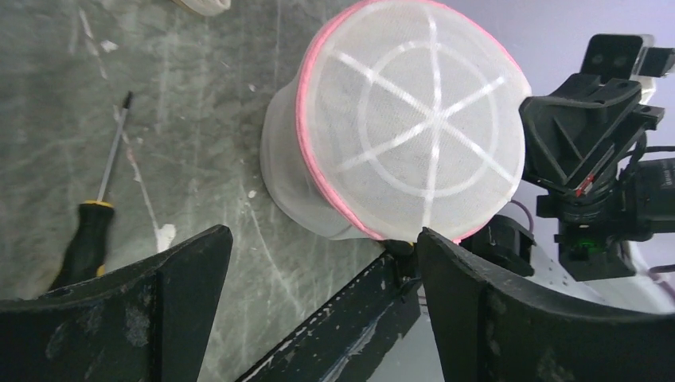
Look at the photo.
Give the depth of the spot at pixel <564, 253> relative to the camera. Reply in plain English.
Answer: That's 37 cm.
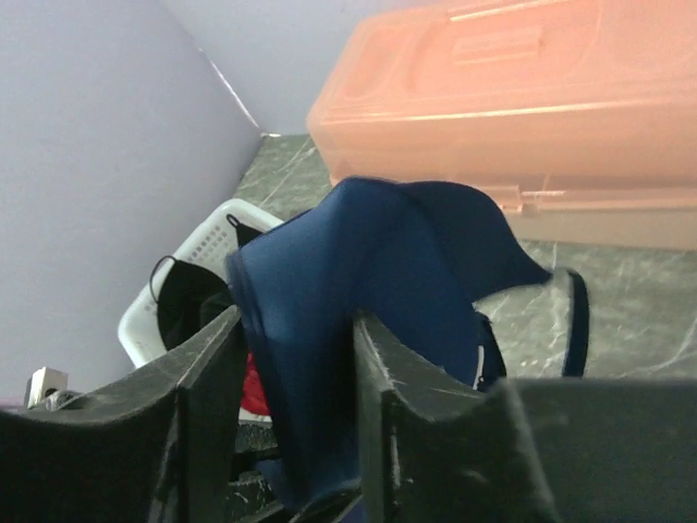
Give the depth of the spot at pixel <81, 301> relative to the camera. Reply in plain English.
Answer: That's 69 cm.
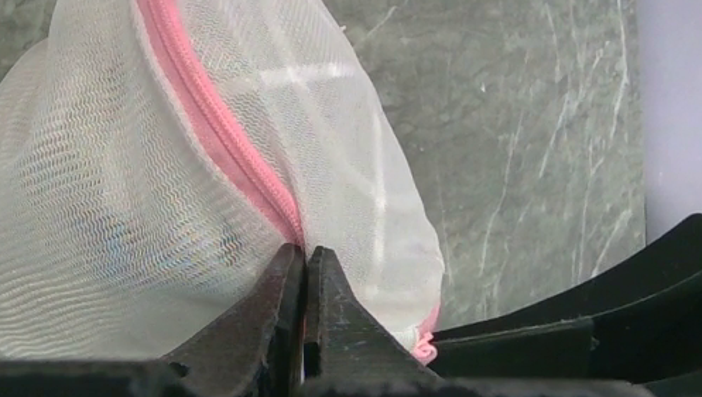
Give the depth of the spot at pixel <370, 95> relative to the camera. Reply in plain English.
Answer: That's 19 cm.
